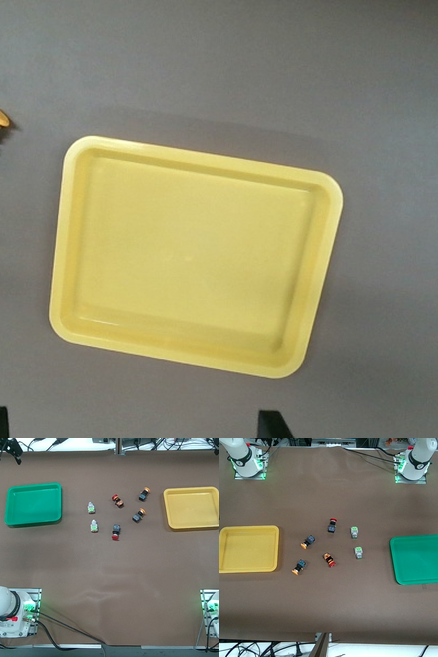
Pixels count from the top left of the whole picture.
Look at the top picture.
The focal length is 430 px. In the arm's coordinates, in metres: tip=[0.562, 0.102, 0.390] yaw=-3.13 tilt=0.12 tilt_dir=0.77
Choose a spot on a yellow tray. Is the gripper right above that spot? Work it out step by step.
Yellow tray: pixel (196, 258)
Spot straight below the gripper: (180, 251)
Error right in the image ≈ 0.020 m
Error up in the image ≈ -0.009 m
Image right, in the arm's axes = (cos(yaw), sin(yaw)) = (cos(-3.13), sin(-3.13)) = (-1.000, -0.012)
Image up, in the arm's axes = (-sin(yaw), cos(yaw)) = (0.012, -1.000)
Move = error right · image right + error up · image up = 0.020 · (-1.000, -0.012) + (-0.009) · (0.012, -1.000) = (-0.020, 0.009) m
New position = tip + move = (0.562, 0.102) + (-0.020, 0.009) = (0.542, 0.111) m
Length of the move = √((-0.020)² + 0.009²) = 0.022 m
Lined up (within 0.02 m)? 0.022 ≥ 0.02, so no
